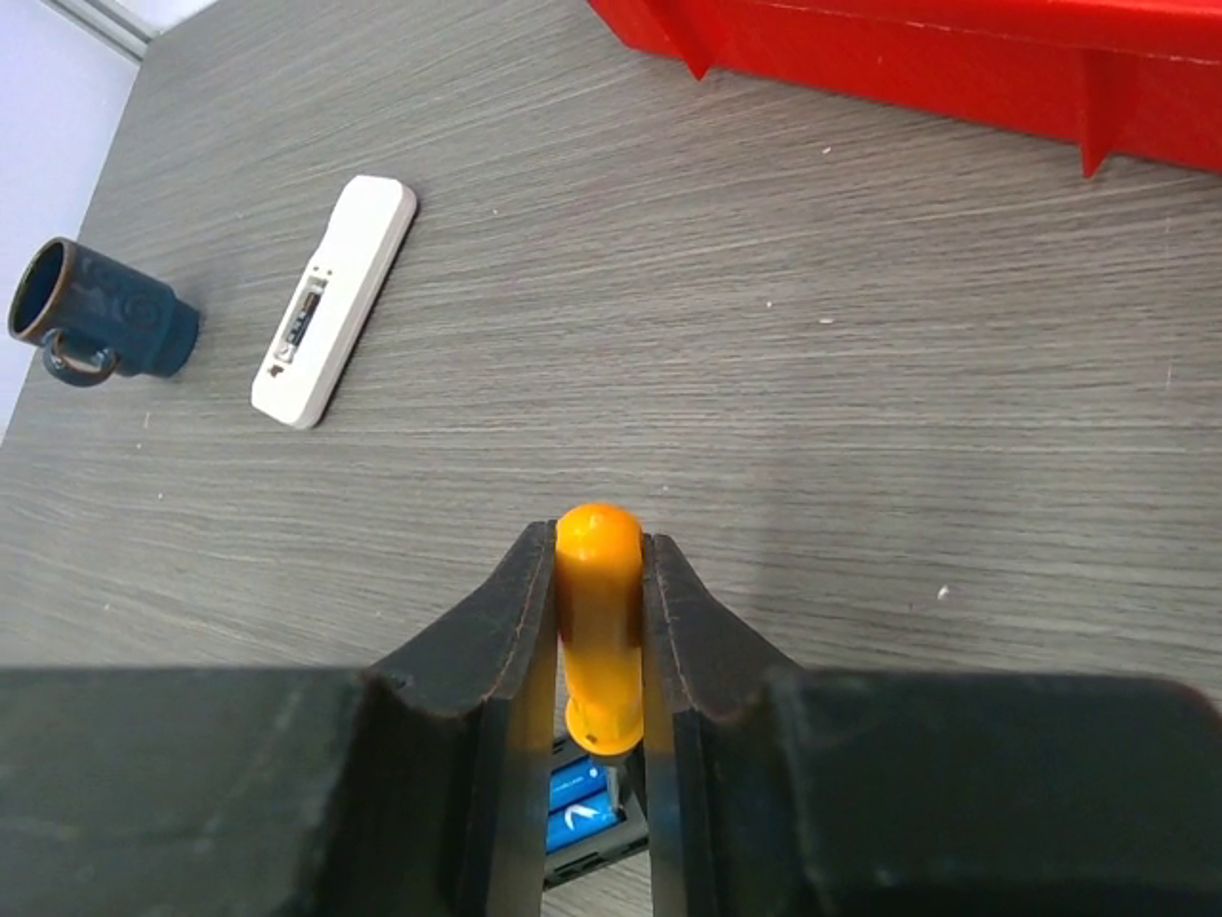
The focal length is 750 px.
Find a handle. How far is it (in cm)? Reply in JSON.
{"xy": [104, 358], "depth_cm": 42.5}
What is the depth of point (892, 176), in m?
0.238
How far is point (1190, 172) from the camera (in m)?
0.192
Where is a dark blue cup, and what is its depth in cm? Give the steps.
Location: (100, 316)
Opposite edges: (74, 384), (128, 267)
Apparent span = sqrt((128 - 74)^2 + (384 - 267)^2) = 129 px
Real span: about 7.4 cm
Depth = focal length * real span / apparent span = 750 * 7.4 / 129 = 43.0 cm
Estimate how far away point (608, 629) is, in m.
0.135
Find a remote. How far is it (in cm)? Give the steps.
Location: (375, 209)
Opposite edges: (278, 418), (387, 181)
Apparent span = sqrt((387 - 278)^2 + (418 - 181)^2) = 261 px
Real span: about 12.9 cm
Depth = focal length * real span / apparent span = 750 * 12.9 / 261 = 37.1 cm
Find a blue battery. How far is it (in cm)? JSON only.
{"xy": [587, 816], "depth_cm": 22.1}
